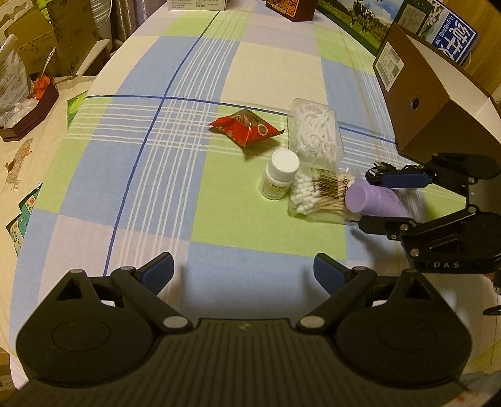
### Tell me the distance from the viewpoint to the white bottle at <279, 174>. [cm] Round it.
19 cm from the camera.

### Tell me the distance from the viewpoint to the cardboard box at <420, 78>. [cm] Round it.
22 cm from the camera.

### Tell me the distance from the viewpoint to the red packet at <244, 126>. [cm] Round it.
23 cm from the camera.

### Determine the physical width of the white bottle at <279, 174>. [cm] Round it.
My estimate is 3 cm.

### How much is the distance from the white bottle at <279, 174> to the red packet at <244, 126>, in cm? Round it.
They're about 7 cm apart.

